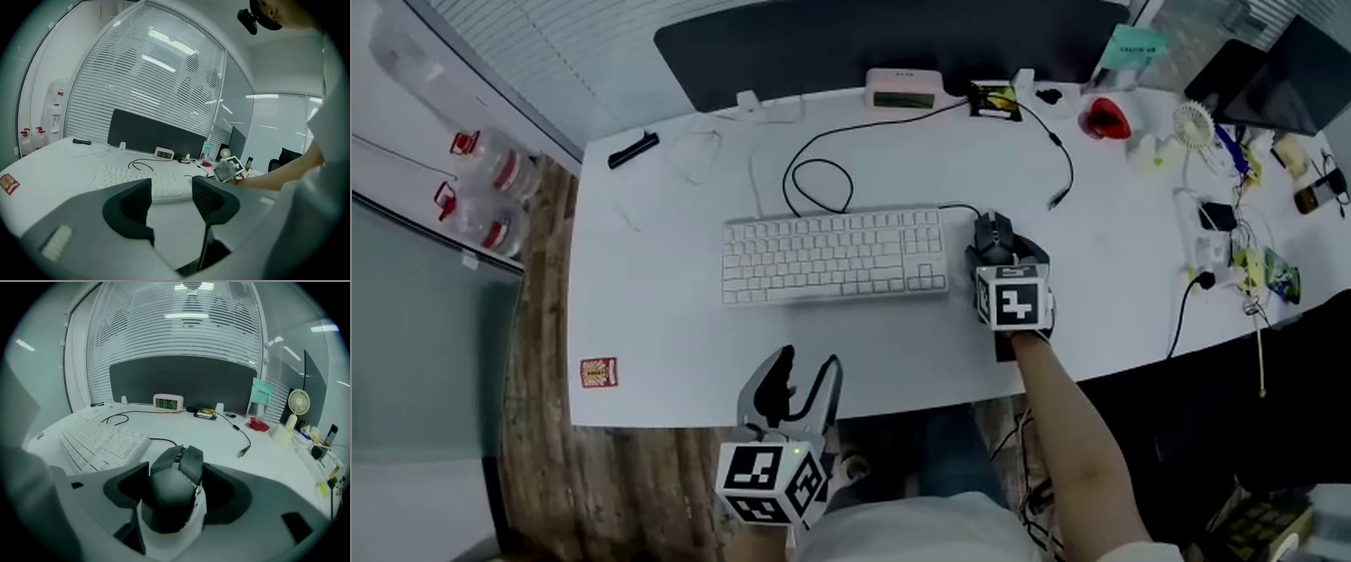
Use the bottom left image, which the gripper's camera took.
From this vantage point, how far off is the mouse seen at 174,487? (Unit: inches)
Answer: 3.1in
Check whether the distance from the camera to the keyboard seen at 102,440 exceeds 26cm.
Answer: No
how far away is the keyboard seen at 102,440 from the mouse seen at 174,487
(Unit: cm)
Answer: 16.7cm
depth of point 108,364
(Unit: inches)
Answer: 16.0in
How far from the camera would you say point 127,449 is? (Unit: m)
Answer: 0.130m
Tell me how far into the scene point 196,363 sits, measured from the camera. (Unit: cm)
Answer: 30.7cm
